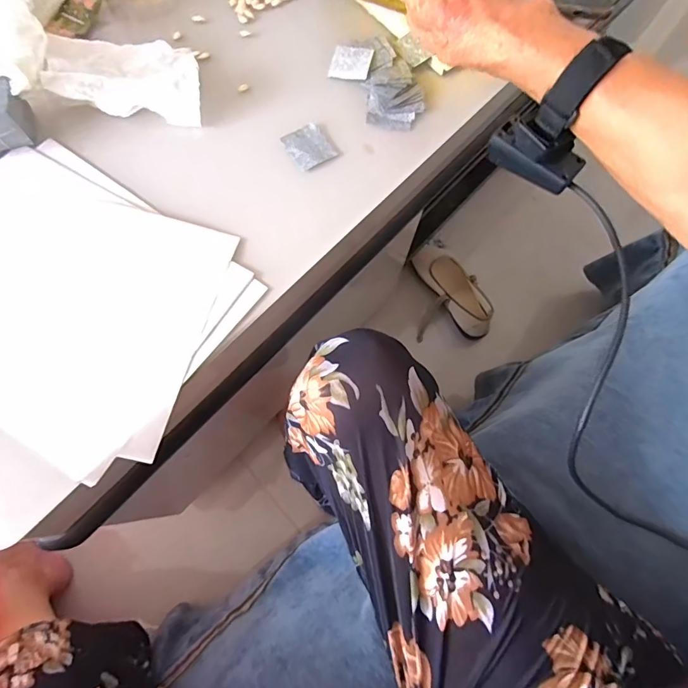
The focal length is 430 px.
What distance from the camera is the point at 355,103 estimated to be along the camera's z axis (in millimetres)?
412

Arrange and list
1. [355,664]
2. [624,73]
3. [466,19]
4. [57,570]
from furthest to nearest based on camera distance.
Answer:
1. [57,570]
2. [355,664]
3. [466,19]
4. [624,73]

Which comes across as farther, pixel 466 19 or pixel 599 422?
pixel 599 422

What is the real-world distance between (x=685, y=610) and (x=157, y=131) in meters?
0.606

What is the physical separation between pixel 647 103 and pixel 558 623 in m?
0.338

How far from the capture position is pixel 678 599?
1.142ft

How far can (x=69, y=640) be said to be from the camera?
1.505 feet

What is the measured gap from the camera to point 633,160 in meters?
0.280

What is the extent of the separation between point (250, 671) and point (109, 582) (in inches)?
16.10

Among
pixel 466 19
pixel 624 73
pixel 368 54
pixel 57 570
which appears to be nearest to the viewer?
pixel 624 73

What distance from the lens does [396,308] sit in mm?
797

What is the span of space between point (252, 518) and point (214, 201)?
0.701 metres

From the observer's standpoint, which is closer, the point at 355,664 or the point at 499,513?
the point at 499,513

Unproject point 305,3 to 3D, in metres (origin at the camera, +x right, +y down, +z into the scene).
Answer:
(-0.041, -0.361, 0.456)

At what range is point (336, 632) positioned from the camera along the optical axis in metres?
0.410

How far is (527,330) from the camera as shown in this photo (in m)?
0.995

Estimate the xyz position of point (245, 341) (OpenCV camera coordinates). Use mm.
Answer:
(-95, -3, 414)

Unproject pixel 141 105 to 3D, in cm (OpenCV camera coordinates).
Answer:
(-18.2, -21.5, 38.6)

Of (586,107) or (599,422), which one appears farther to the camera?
(599,422)

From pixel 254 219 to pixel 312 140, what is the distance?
0.098m

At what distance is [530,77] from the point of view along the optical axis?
29.8 cm

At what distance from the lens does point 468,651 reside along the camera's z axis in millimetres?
292

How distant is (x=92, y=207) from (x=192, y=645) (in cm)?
46.7
